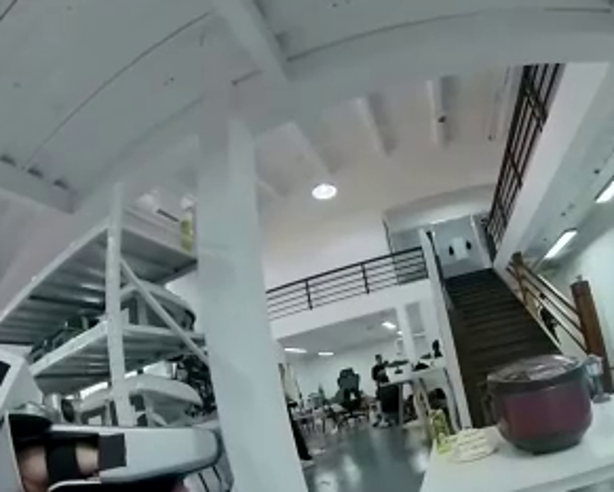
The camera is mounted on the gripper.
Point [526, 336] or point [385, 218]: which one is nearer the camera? point [526, 336]
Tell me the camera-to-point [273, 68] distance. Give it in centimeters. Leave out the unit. 184
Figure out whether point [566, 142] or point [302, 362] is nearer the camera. point [566, 142]
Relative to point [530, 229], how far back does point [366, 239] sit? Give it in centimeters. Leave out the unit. 447
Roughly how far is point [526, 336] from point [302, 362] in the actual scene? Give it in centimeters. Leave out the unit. 633
